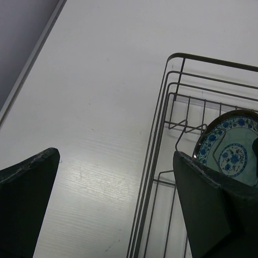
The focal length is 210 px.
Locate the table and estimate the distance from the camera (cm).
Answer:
[102, 107], 41.5 cm

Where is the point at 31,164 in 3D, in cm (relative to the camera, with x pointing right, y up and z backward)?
(-5.1, -1.8, -10.9)

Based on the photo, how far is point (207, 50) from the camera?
473 millimetres

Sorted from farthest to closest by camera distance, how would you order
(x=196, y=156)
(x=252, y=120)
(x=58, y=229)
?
(x=196, y=156) > (x=58, y=229) > (x=252, y=120)

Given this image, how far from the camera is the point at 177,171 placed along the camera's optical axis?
13.7cm

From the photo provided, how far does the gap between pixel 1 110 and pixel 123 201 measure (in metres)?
0.306

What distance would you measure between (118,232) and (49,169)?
246 mm

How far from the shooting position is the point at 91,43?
47.6 centimetres

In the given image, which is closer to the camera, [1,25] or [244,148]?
[244,148]

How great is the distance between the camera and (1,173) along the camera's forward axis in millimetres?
96

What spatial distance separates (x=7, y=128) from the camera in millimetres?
396

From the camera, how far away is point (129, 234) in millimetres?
332

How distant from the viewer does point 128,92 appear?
0.429 meters

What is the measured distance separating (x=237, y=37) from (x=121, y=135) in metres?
0.358

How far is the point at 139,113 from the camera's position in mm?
411

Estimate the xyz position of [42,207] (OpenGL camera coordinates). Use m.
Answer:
(-0.051, -0.046, -0.121)

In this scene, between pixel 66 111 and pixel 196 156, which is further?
pixel 66 111

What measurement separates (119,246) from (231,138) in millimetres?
240
